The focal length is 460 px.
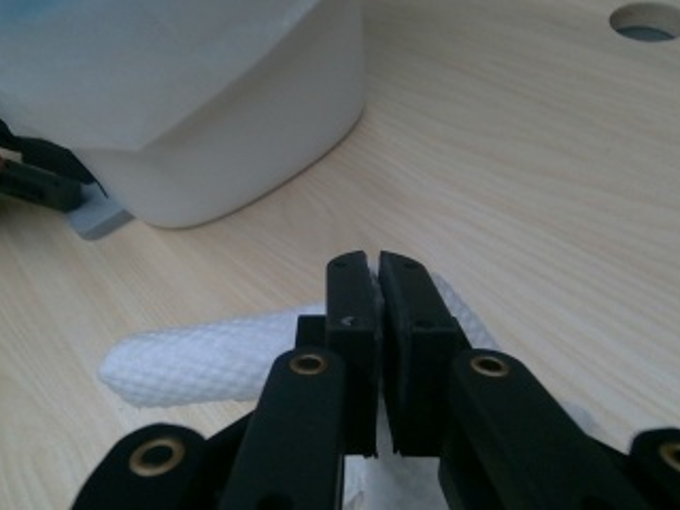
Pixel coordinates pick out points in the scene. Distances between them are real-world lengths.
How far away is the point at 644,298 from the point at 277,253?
17.7 centimetres

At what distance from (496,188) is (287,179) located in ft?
0.39

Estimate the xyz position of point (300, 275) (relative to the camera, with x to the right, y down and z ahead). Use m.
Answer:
(-0.021, 0.011, 0.243)

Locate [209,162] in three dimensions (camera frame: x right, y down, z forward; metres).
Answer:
(-0.067, -0.047, 0.233)

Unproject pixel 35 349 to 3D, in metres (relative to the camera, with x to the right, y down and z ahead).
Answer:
(-0.162, 0.050, 0.238)

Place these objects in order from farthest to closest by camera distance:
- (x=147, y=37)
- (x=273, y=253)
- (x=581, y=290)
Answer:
1. (x=273, y=253)
2. (x=581, y=290)
3. (x=147, y=37)

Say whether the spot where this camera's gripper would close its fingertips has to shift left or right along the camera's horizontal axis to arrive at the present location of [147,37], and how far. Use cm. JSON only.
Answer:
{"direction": "left", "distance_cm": 7.4}

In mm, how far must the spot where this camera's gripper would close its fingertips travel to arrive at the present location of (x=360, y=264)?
6

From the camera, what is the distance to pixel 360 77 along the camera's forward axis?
280 mm

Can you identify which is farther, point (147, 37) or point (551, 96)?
point (551, 96)

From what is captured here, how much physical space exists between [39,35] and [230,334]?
128mm

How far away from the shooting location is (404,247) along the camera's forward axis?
0.800 feet

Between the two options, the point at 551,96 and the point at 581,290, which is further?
the point at 551,96

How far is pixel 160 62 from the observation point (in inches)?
6.72

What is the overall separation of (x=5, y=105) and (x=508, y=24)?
12.81 inches

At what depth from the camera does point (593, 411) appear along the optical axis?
0.19 meters

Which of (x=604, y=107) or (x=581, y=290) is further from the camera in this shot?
(x=604, y=107)

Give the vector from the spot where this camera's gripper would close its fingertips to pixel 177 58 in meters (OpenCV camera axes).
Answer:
(-0.066, -0.081, 0.059)

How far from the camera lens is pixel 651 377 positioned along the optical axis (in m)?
0.19

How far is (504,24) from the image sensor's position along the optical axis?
1.128 feet

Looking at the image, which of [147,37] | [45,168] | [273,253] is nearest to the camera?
[147,37]

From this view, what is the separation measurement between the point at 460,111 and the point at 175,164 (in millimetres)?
179

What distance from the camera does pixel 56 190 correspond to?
0.26m

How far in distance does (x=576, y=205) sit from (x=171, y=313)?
22.0 centimetres

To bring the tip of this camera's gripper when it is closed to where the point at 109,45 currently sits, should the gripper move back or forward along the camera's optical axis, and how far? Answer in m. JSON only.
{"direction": "forward", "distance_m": 0.047}

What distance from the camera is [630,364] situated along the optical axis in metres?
0.20

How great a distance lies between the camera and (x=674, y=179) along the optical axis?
0.24m
